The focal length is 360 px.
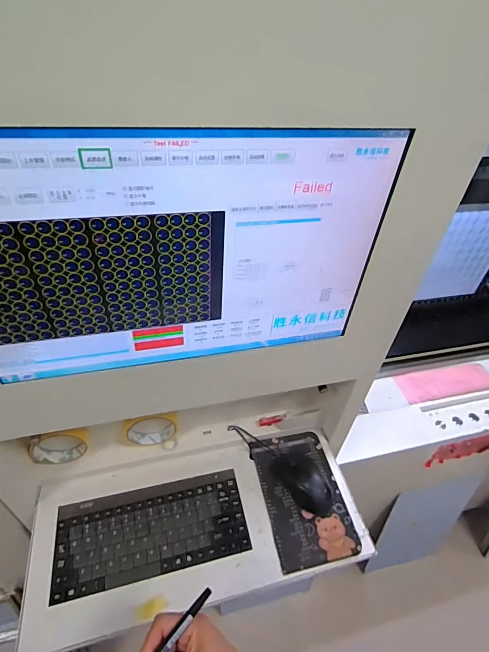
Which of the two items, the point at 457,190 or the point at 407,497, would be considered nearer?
the point at 457,190

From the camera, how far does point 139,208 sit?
0.30 metres

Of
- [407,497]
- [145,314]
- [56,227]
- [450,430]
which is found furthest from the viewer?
[407,497]

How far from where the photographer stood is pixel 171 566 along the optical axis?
52.9 cm

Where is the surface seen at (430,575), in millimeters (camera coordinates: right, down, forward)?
(728, 972, 1450)

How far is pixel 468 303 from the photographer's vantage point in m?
1.17

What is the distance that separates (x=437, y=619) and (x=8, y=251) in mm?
1853

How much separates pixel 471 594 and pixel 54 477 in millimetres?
1551

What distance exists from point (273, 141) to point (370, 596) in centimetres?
151.8

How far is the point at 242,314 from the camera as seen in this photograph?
16.44 inches

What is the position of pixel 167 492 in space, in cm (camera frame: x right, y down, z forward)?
(-12.5, 26.7, 59.3)

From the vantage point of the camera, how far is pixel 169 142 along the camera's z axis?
27.6cm

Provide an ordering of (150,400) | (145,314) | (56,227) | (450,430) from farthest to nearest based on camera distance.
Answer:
1. (450,430)
2. (150,400)
3. (145,314)
4. (56,227)

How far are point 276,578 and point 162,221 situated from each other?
506 mm

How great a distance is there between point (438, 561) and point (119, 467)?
146.5 centimetres

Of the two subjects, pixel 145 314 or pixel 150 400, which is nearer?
pixel 145 314

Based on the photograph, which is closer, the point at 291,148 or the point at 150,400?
the point at 291,148

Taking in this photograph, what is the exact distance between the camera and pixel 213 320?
41.1 centimetres

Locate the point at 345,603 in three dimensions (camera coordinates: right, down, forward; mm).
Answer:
(341, 939, 1260)

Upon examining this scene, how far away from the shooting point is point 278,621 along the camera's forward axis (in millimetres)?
1188

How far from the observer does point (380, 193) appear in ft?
1.16

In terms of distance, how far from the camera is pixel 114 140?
26.8 cm

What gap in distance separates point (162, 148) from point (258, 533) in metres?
0.55
